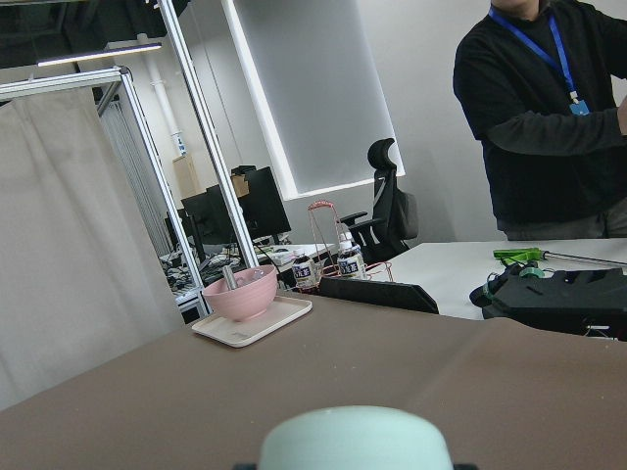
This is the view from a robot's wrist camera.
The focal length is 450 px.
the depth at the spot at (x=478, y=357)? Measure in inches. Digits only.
25.1

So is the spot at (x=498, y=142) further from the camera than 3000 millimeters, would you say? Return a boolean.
false

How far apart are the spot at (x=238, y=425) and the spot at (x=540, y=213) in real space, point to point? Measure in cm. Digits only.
109.6

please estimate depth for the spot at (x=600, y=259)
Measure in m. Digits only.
1.009

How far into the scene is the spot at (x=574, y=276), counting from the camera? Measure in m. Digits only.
0.758

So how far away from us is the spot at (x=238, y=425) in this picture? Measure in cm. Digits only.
66.1

